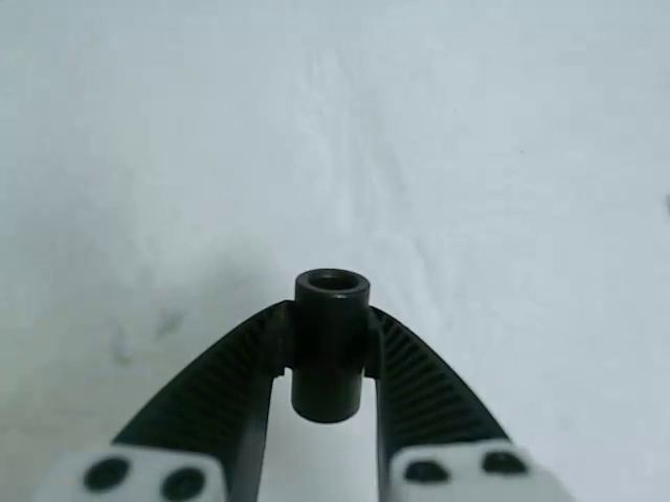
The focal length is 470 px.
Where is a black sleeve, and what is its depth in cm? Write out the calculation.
Pixel: (332, 339)
Opposite edges: (330, 423), (334, 269)
Size in the image = sqrt((334 - 330)**2 + (423 - 269)**2) = 154 px
Actual size ~ 4.3 cm
Depth = focal length * actual size / size in the image = 470 * 4.3 / 154 = 13.1 cm
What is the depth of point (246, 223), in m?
0.19
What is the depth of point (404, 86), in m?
0.20
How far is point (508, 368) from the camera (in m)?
0.17
